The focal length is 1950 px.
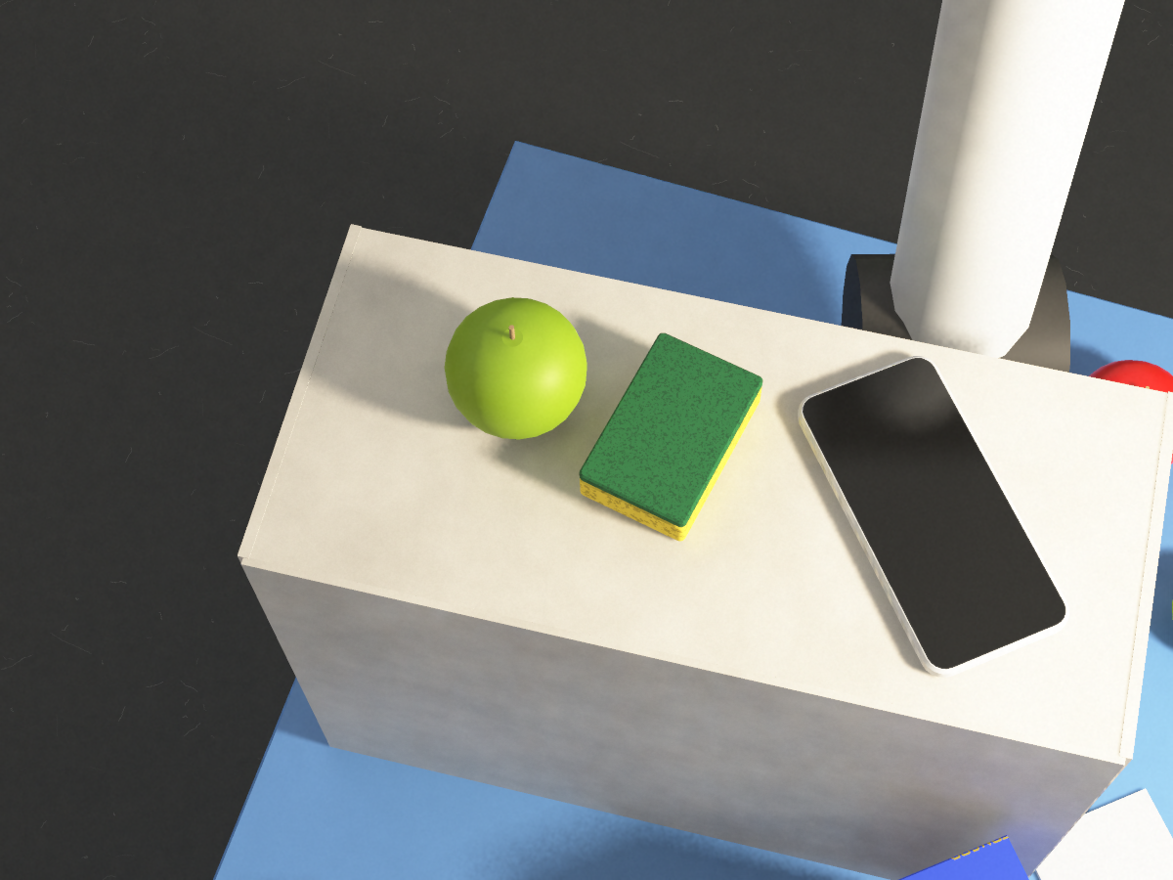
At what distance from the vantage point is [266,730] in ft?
6.487

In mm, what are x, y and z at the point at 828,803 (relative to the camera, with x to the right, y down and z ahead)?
(132, 199, 1065)

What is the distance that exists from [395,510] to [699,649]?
0.163m

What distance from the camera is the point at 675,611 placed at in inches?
36.40

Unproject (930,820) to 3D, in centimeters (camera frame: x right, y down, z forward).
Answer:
(18.5, 20.5, 104.8)

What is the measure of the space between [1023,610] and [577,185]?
1.934 ft

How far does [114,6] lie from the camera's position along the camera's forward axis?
7.754ft

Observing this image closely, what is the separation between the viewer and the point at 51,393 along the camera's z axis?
2.143 meters

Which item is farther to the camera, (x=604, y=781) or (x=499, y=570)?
(x=604, y=781)

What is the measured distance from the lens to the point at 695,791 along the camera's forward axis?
1110mm

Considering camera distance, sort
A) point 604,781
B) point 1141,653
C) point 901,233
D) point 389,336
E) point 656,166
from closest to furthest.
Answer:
point 1141,653
point 389,336
point 901,233
point 604,781
point 656,166

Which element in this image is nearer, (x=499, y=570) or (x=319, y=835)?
(x=499, y=570)

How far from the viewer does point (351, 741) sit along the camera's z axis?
3.937ft

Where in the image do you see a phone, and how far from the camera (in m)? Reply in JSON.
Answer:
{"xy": [932, 516], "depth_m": 0.934}

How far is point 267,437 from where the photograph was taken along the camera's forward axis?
83.31 inches

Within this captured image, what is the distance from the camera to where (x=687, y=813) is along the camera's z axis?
3.799 feet

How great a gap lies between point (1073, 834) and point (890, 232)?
1.129 m

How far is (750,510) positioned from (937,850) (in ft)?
0.903
